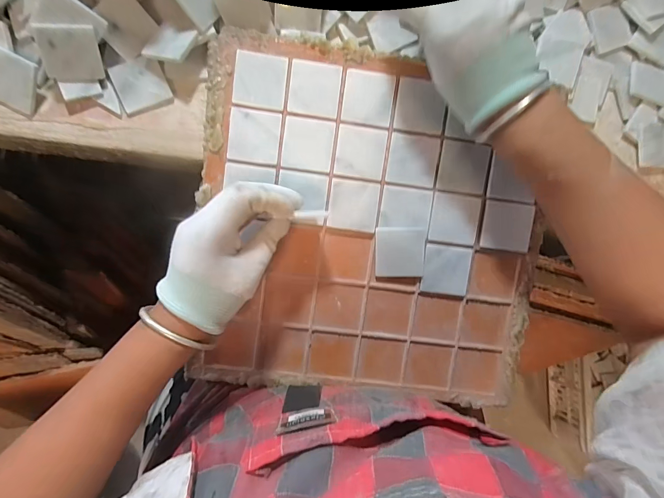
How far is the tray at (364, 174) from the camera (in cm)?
37.0
